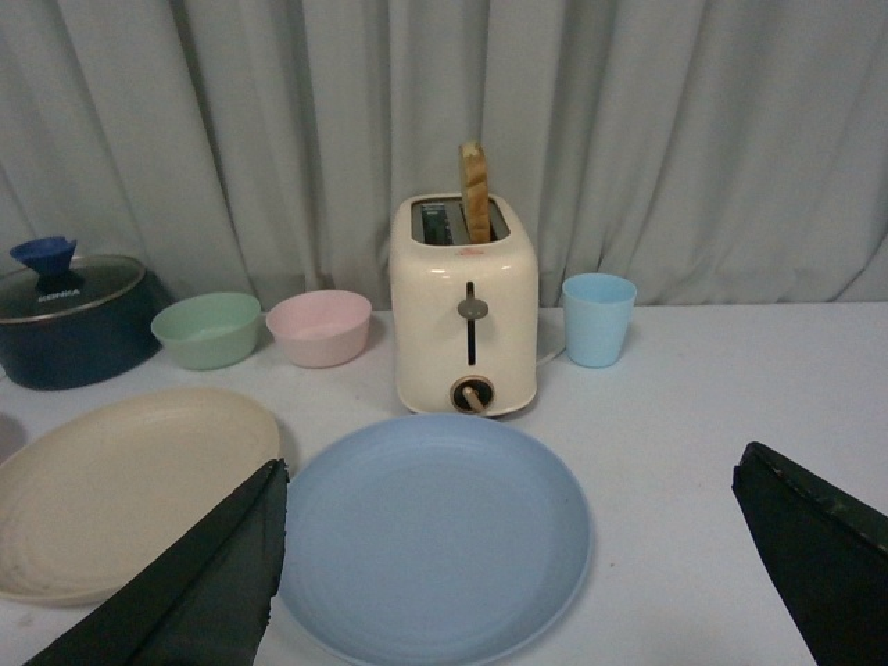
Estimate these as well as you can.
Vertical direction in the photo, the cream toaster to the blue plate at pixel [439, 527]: down.
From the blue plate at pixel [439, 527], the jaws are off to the right as seen in the photo.
